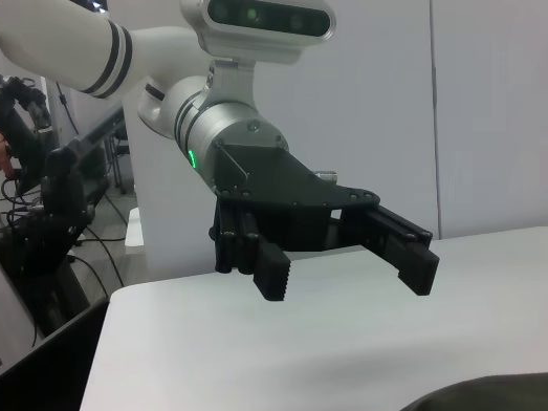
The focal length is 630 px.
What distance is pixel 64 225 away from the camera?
1.529 metres

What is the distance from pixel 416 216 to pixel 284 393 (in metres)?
0.433

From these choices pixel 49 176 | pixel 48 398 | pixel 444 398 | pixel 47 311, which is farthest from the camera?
pixel 47 311

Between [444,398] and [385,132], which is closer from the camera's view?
[444,398]

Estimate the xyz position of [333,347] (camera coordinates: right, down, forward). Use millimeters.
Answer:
(53, 127, 566)

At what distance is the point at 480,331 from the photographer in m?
0.560

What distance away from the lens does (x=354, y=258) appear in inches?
31.83

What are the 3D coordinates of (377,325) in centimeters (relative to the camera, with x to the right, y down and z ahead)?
(9.8, 11.3, 59.8)

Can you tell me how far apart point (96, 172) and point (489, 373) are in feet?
5.229

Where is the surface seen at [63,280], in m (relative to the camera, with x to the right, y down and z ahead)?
(-0.574, 0.205, 1.746)

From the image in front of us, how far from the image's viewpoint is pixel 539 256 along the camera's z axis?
74.1 cm

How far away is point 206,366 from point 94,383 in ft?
0.315

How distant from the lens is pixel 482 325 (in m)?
0.572

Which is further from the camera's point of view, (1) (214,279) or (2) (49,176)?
(2) (49,176)

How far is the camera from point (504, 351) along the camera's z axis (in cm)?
51.7

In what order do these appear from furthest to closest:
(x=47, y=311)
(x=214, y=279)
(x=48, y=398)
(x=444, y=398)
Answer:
1. (x=47, y=311)
2. (x=214, y=279)
3. (x=48, y=398)
4. (x=444, y=398)

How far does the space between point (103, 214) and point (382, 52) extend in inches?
58.44

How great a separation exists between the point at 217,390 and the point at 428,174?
466mm

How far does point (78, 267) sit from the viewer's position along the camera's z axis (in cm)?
188.6

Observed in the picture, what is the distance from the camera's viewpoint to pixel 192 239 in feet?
2.757

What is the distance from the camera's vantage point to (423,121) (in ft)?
2.756

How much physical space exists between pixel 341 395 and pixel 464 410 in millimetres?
94

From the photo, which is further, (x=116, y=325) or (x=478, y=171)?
(x=478, y=171)
